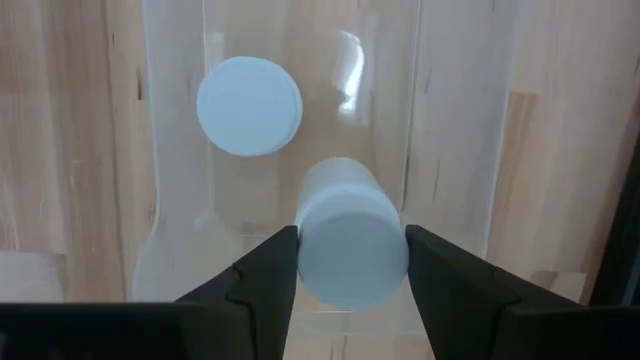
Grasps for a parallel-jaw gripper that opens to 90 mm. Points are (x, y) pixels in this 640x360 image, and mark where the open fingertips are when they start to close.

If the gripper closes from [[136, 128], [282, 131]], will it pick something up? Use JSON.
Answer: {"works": false, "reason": "finger_hits_object"}

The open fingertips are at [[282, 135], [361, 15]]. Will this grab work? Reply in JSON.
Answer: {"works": false, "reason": "finger_hits_object"}

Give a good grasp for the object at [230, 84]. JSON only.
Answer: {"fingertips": [[257, 42], [260, 170]]}

